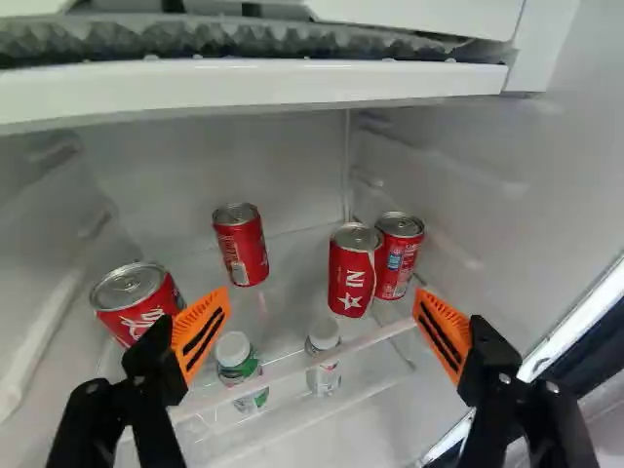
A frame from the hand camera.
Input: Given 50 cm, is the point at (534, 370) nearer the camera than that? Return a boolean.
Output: True
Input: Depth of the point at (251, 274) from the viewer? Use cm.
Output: The point at (251, 274) sits about 31.0 cm away.
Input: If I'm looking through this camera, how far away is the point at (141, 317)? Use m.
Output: 0.180 m or so.
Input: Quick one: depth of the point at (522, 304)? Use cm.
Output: 21.3 cm, roughly.
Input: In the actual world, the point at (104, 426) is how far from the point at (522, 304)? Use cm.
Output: Close to 30.4 cm.
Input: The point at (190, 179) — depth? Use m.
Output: I'd estimate 0.357 m.
